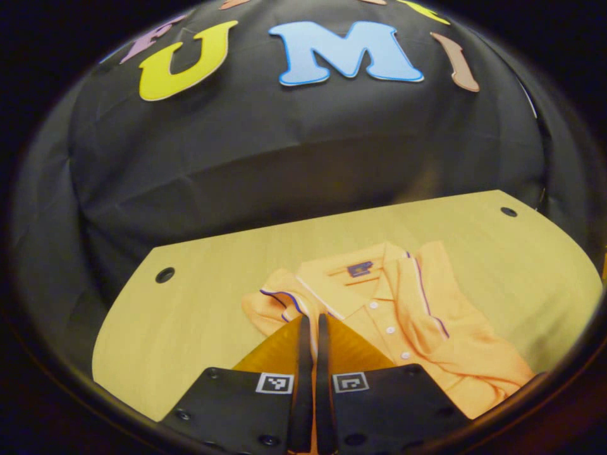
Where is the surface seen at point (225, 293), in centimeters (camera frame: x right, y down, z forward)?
(-12.6, 11.9, 29.1)

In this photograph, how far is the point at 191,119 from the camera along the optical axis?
15.17 inches

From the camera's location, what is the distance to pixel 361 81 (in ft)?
1.122

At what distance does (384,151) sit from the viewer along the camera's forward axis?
1.397 ft

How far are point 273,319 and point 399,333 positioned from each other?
140 mm

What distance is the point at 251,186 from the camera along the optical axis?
469 mm

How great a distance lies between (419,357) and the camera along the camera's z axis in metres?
0.130

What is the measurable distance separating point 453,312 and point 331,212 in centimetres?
38.9

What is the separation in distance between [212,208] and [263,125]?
271 millimetres

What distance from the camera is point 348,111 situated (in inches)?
15.05

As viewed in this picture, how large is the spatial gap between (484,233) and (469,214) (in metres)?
0.090

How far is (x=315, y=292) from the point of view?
0.236m

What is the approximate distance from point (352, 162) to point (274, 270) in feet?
1.065

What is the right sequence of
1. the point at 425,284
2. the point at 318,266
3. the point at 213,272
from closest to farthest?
the point at 425,284 → the point at 318,266 → the point at 213,272

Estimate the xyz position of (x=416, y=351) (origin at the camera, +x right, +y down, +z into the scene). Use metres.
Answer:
(0.111, 0.140, 0.140)

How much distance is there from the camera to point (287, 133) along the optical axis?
41.1 centimetres

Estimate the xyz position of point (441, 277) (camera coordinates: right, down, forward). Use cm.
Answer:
(17.1, 7.0, 20.1)

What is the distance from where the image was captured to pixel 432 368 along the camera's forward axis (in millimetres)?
112

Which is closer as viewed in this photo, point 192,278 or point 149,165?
point 192,278

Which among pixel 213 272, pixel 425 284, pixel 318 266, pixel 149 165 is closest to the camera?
pixel 425 284

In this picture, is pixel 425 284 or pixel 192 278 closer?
pixel 425 284

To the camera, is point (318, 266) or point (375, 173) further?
point (375, 173)

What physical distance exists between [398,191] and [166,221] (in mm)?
664
